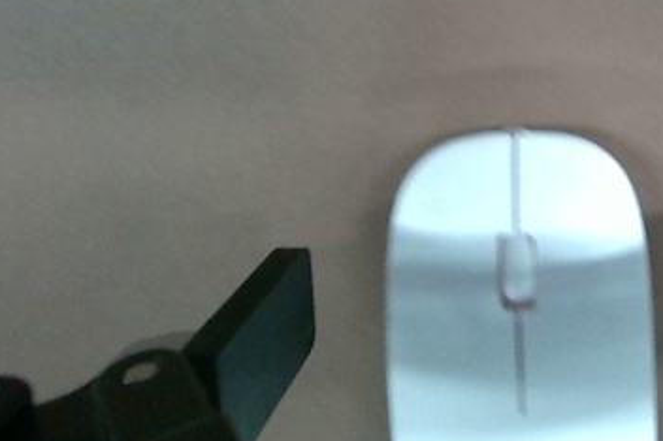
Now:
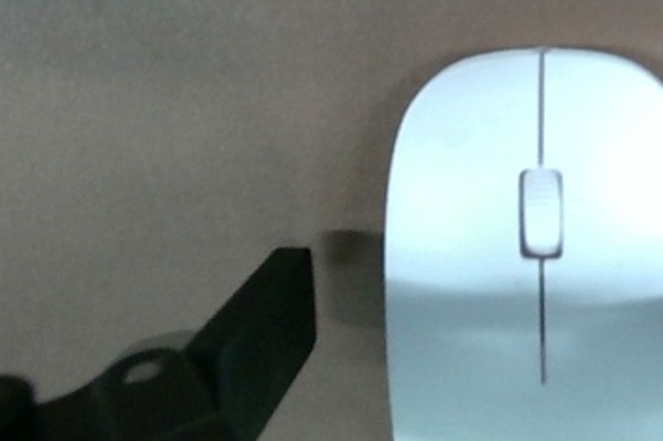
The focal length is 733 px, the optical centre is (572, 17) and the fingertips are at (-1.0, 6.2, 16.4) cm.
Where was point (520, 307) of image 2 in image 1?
[501, 349]
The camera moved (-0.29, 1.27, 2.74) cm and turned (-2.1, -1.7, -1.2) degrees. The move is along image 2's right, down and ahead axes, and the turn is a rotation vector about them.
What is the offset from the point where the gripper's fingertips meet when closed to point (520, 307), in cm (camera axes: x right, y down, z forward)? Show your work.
Same point in image 1: (501, 349)
Lens distortion: small
Corrected for the turn = (501, 349) rotated by (2.1, 1.7, 1.2) degrees = (517, 315)
Shift in y = 315 - 307 = 8 px, too small to triangulate
Depth ≈ 12.3 cm
Right of the camera = (x - centre x) * depth / focal length = (520 - 572) * 12.3 / 733 = -0.9 cm
Down from the camera = (y - centre y) * depth / focal length = (307 - 17) * 12.3 / 733 = 4.9 cm
From the fingertips = (right, down, depth) - fingertips = (-0.9, 4.9, 12.3) - (-1.0, 6.2, 16.4) = (0.1, -1.3, -4.1) cm
If I closed now, would that point be between the fingertips? maybe
